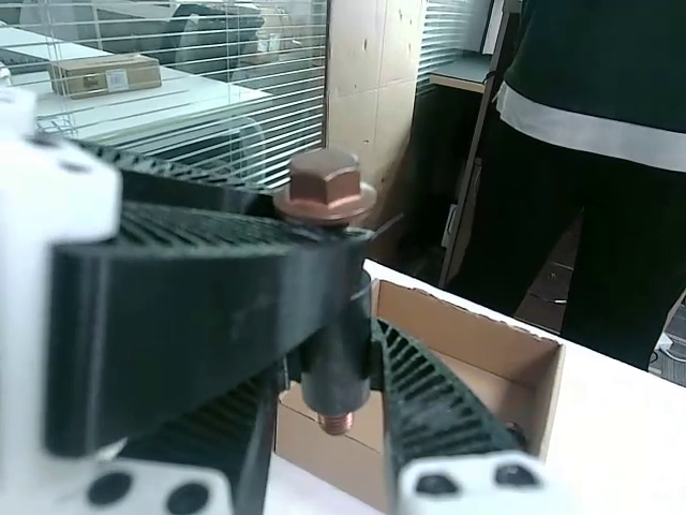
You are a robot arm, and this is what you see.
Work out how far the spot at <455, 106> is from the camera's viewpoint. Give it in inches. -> Around 74.0 in.
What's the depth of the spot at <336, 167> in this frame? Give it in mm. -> Around 101 mm.
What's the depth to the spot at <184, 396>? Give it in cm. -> Around 6.7 cm.
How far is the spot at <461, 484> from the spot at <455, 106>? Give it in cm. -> Around 194.6 cm.
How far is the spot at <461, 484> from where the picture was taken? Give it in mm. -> Around 74 mm.
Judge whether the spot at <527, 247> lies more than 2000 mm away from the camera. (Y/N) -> N.
